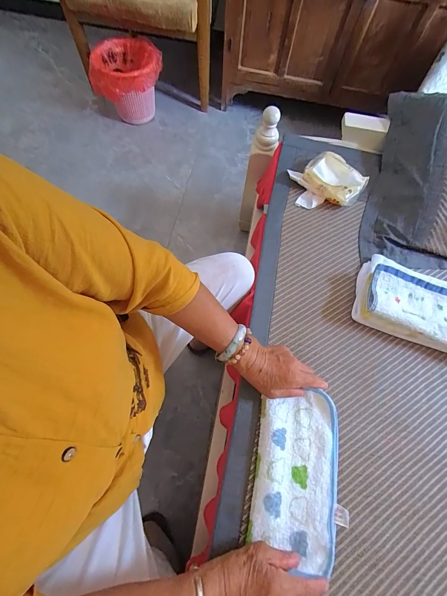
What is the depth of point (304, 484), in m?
0.411
